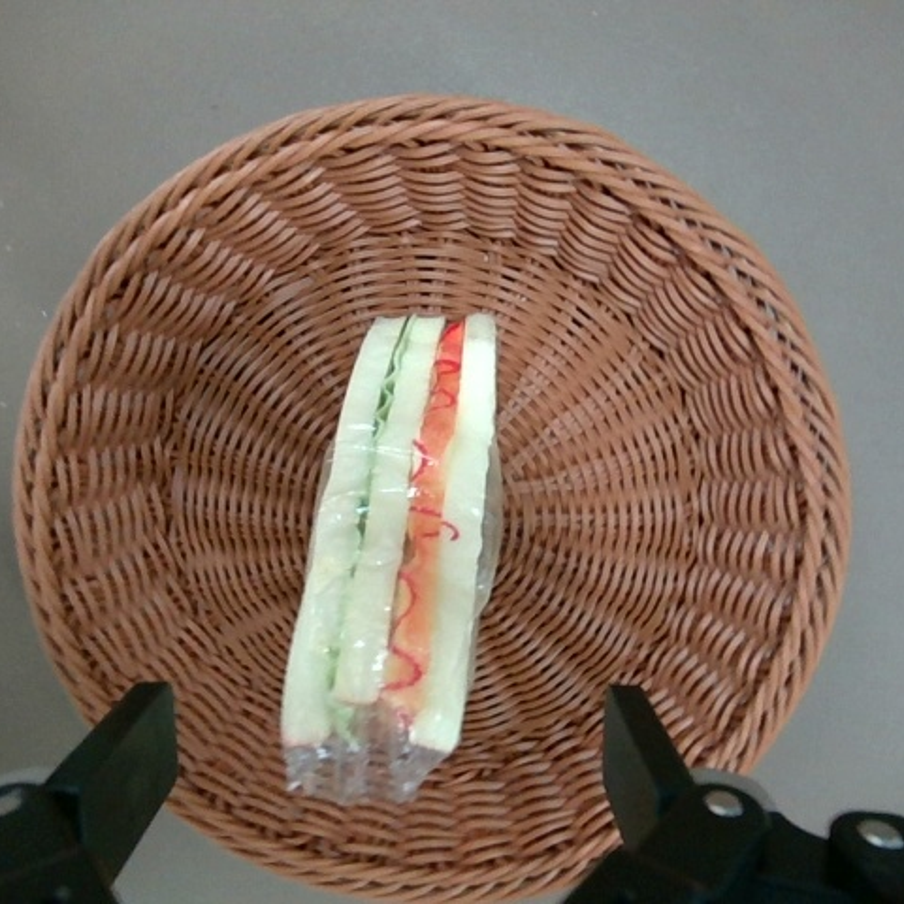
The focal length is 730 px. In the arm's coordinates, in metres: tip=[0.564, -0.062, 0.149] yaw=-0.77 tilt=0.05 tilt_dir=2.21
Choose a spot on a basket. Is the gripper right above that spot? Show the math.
Basket: pixel (219, 264)
Going straight down, the gripper lands at: (409, 637)
Error right in the image ≈ -0.076 m
Error up in the image ≈ 0.107 m
Image right, in the arm's axes = (cos(yaw), sin(yaw)) = (cos(-0.77), sin(-0.77)) = (0.718, -0.696)
Image up, in the arm's axes = (-sin(yaw), cos(yaw)) = (0.696, 0.718)
Move = error right · image right + error up · image up = -0.076 · (0.718, -0.696) + 0.107 · (0.696, 0.718) = (0.020, 0.130) m
New position = tip + move = (0.564, -0.062) + (0.020, 0.130) = (0.584, 0.068) m
Length of the move = √(0.020² + 0.130²) = 0.132 m
Lined up (within 0.02 m)? 0.132 ≥ 0.02, so no
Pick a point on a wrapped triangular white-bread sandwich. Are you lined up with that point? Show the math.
Wrapped triangular white-bread sandwich: pixel (398, 548)
Going straight down, the gripper lands at: (409, 637)
Error right in the image ≈ -0.005 m
Error up in the image ≈ 0.019 m
Image right, in the arm's axes = (cos(yaw), sin(yaw)) = (cos(-0.77), sin(-0.77)) = (0.718, -0.696)
Image up, in the arm's axes = (-sin(yaw), cos(yaw)) = (0.696, 0.718)
Move = error right · image right + error up · image up = -0.005 · (0.718, -0.696) + 0.019 · (0.696, 0.718) = (0.010, 0.017) m
New position = tip + move = (0.564, -0.062) + (0.010, 0.017) = (0.574, -0.045) m
Length of the move = √(0.010² + 0.017²) = 0.01972 m
Lined up (within 0.02 m)? 0.01972 < 0.02, so yes
